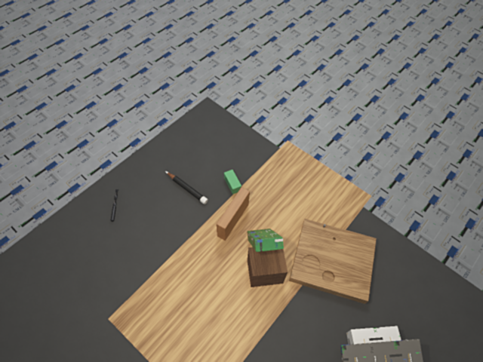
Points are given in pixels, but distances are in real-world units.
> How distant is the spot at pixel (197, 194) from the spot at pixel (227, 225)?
5.6 inches
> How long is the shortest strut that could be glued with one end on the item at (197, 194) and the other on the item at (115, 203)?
4.9 inches
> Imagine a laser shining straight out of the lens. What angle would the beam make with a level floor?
58°
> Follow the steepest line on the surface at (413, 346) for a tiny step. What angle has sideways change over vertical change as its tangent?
73°
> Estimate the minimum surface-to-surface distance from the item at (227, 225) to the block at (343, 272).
5.5 inches
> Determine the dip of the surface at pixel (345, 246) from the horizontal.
0°
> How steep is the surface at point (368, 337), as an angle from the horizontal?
0°
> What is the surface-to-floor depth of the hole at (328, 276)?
0.3 inches
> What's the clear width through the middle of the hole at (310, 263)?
1.6 inches
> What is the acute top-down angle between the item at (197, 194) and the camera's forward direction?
53°
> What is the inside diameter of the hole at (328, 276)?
1.1 inches
